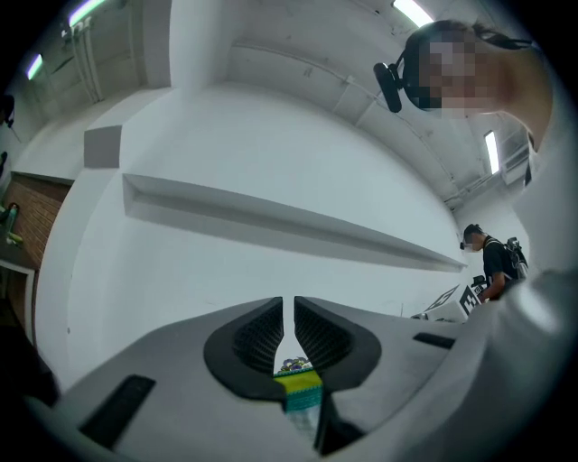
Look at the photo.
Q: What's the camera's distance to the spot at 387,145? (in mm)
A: Depth: 1659 millimetres.
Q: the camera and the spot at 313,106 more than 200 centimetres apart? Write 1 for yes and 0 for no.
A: 0
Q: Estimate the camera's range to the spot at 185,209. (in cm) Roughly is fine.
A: Somewhere near 59 centimetres.
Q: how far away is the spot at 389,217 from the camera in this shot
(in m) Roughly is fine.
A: Estimated at 0.84 metres.
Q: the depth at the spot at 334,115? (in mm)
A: It's roughly 1375 millimetres from the lens.
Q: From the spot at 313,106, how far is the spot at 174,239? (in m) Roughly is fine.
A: approx 1.90 metres
